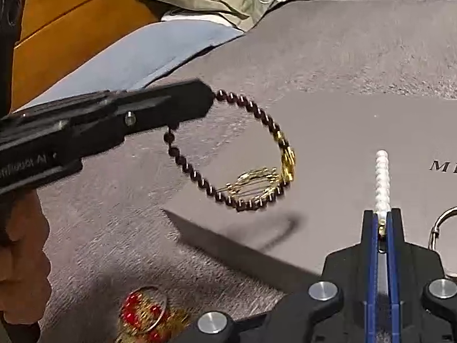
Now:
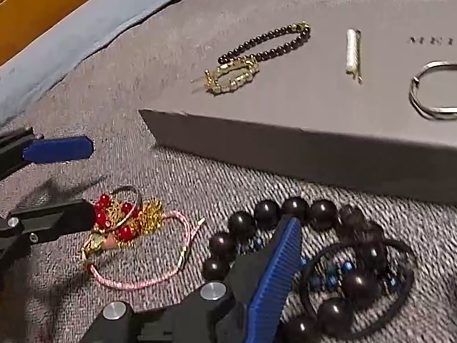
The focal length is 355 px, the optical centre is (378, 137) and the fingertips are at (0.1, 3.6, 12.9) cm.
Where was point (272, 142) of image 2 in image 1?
[296, 275]
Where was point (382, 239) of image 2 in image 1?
out of view
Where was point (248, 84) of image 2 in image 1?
[270, 203]
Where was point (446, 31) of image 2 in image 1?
out of view
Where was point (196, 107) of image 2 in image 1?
[218, 222]
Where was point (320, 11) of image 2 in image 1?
[346, 94]
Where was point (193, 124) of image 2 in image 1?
[216, 238]
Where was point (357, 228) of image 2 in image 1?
out of view
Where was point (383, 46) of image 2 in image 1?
[407, 170]
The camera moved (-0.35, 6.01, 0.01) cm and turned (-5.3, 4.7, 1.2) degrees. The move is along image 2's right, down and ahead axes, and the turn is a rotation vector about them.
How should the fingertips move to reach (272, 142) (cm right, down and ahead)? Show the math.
Match in image 1: (296, 275)
Lens distortion: too large to triangulate
Depth: about 18.6 cm
Right of the camera: about -5.8 cm
Down from the camera: about 0.3 cm
From the fingertips = (right, down, depth) - fingertips = (-5.8, 0.3, 18.6) - (0.1, 3.6, 12.9) = (-5.9, -3.3, 5.7) cm
If I closed now, would that point be between the fingertips? no
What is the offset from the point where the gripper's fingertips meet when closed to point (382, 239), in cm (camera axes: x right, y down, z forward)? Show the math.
Match in image 1: out of view, so can't triangulate
Depth: about 14.4 cm
Right of the camera: about 0.1 cm
Down from the camera: about 4.3 cm
From the fingertips = (right, down, depth) - fingertips = (0.1, 4.3, 14.4) - (0.1, 3.6, 12.9) = (0.0, 0.7, 1.5) cm
If I closed now, would that point be between the fingertips? maybe
